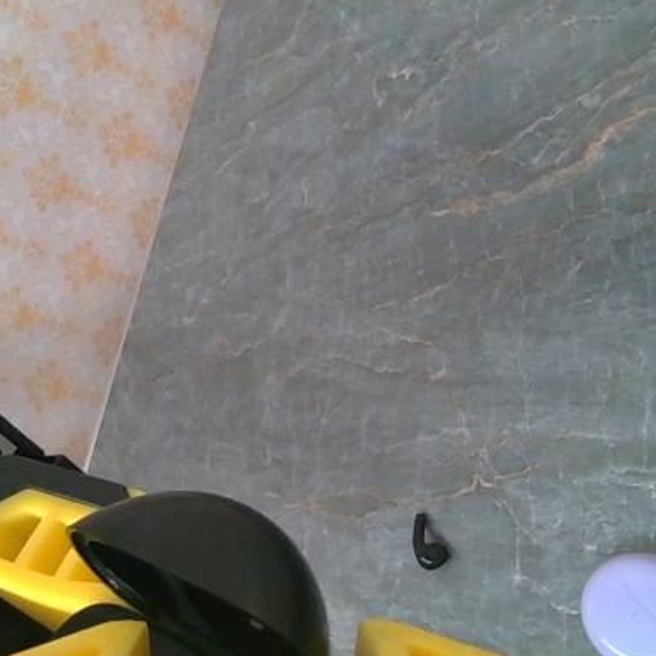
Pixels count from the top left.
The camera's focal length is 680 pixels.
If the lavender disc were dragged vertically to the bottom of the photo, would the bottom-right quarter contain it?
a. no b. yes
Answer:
b
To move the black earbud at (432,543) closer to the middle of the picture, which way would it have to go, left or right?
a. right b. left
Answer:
b
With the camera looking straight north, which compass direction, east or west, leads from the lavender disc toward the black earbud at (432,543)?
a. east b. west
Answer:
b
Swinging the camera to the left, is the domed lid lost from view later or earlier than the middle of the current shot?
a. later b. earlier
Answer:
a
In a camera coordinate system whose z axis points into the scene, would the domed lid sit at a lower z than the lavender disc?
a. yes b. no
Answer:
a
